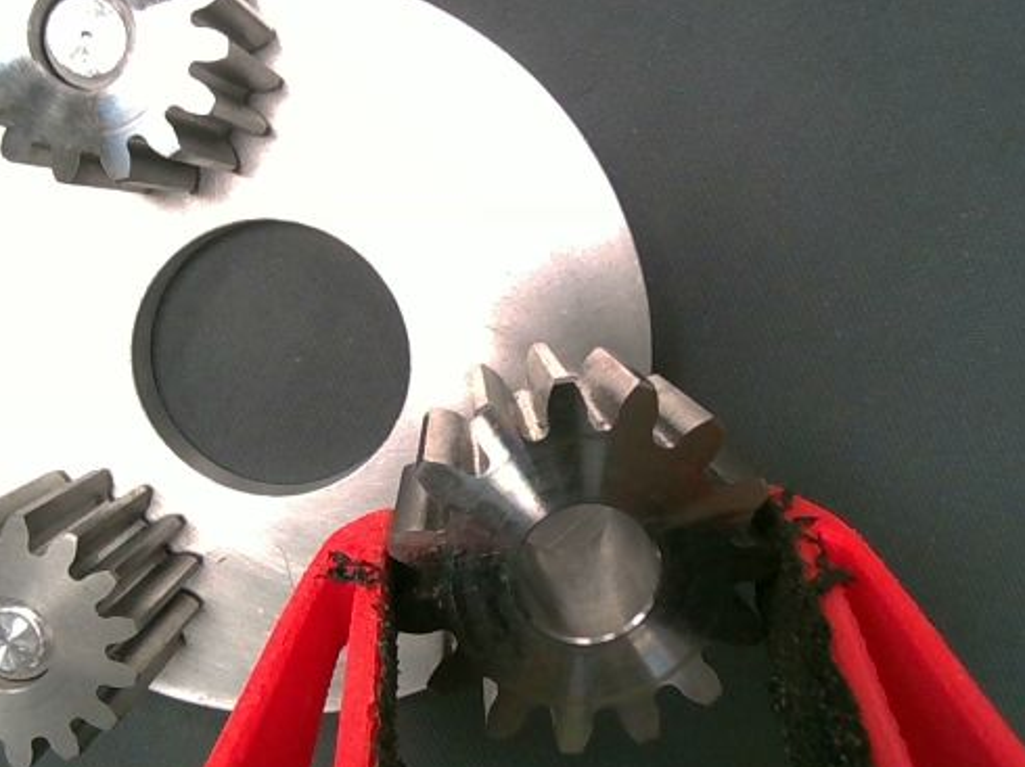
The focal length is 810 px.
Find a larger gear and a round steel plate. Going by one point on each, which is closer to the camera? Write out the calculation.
Larger gear: at (553, 506), depth ~ 8.2 cm
Round steel plate: at (419, 149), depth ~ 14.1 cm
Comparison: 8.2 < 14.1
Closer: larger gear
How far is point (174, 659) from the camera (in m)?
0.150
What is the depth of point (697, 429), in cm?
8.3
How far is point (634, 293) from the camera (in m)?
0.144
